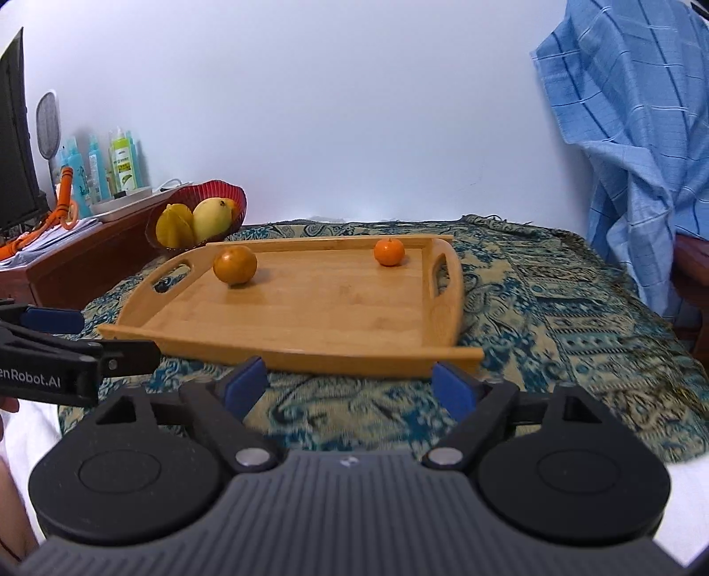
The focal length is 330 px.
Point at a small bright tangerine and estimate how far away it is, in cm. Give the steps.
Position in the image: (389, 251)
Edges: (373, 252), (405, 252)
Span in the image = 405 − 373 = 32 px
Real span ≈ 3.9 cm
Depth = focal length × real span ÷ span in the image = 330 × 3.9 ÷ 32 = 40.2 cm
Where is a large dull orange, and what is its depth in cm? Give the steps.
Position in the image: (234, 264)
Edges: (235, 245), (235, 286)
Span in the image = 286 − 245 = 41 px
Real span ≈ 4.7 cm
Depth = focal length × real span ÷ span in the image = 330 × 4.7 ÷ 41 = 37.8 cm
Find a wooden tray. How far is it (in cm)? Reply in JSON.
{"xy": [309, 328], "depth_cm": 29.7}
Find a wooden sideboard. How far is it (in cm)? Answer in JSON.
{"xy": [89, 247], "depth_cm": 47.0}
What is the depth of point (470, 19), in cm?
50.0
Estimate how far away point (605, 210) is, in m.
0.539
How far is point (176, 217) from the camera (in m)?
0.508
